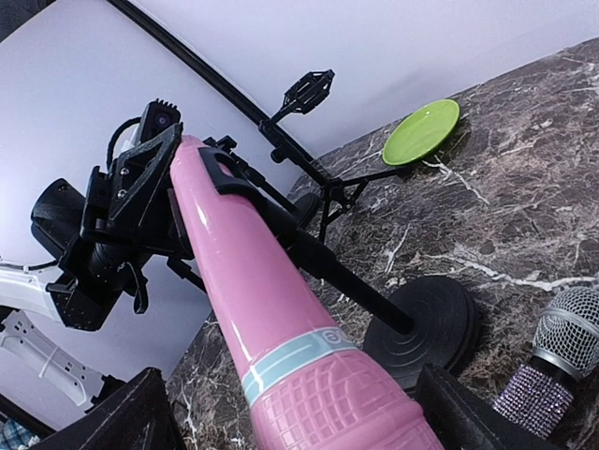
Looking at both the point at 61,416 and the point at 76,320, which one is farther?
the point at 61,416

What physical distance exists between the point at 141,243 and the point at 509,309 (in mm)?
283

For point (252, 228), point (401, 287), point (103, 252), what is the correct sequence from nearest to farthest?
point (252, 228) < point (103, 252) < point (401, 287)

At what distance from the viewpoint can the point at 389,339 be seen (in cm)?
25.8

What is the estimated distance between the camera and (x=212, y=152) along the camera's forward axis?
0.555 feet

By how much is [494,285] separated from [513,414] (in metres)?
0.13

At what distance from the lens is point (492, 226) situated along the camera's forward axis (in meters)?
0.26

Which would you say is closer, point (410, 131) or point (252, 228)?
point (252, 228)

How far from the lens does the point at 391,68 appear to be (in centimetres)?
54.8

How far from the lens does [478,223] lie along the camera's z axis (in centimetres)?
28.0

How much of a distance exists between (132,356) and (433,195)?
2.335 feet

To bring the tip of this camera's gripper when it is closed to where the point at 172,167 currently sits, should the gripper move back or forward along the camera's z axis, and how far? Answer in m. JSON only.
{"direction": "forward", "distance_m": 0.080}

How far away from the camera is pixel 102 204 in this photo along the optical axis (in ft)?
0.71

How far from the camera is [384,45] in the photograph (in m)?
0.51

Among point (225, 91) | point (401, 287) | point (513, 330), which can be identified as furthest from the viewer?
point (225, 91)

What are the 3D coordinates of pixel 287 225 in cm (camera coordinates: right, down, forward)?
(-0.2, 0.0, 18.3)

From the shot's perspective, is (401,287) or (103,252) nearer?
(103,252)

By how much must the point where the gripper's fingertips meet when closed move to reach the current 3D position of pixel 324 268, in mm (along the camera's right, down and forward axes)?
(21, -25, 109)

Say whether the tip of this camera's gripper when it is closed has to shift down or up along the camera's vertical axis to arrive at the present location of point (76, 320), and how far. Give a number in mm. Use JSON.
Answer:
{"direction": "down", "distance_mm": 54}

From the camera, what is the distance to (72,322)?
0.970 ft

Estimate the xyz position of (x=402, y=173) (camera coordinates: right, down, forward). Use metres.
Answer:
(0.164, -0.076, 0.447)

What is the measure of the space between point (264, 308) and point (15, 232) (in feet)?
2.54

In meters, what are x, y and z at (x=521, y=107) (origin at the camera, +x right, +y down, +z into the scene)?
(0.294, -0.151, 0.317)

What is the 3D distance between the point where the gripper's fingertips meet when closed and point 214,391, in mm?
437

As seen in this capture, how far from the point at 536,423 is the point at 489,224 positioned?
0.20 m

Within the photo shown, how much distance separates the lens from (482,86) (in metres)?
0.42

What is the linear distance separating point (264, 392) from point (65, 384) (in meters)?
0.51
